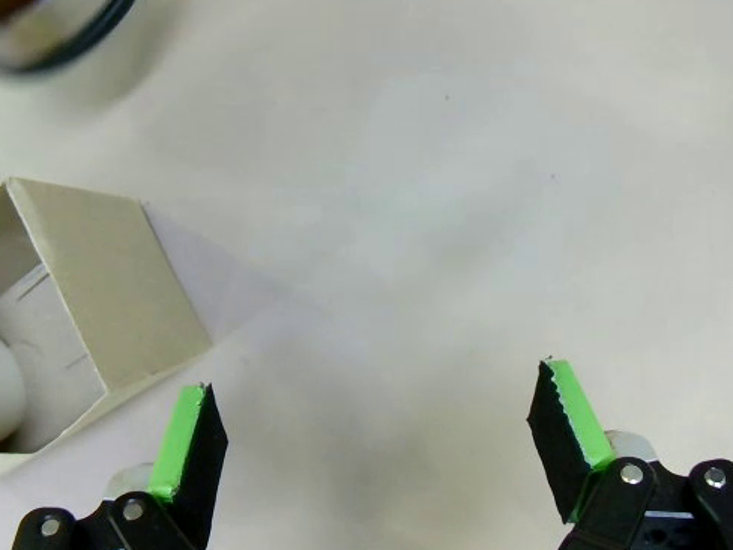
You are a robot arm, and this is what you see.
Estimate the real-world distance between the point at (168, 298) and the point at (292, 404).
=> That's roughly 7.3 cm.
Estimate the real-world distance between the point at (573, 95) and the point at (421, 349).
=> That's roughly 13.6 cm.
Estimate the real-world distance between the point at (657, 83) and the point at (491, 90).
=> That's roughly 8.5 cm.
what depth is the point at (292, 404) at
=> Roughly 24.2 cm.
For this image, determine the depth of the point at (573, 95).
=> About 23.2 cm from the camera.
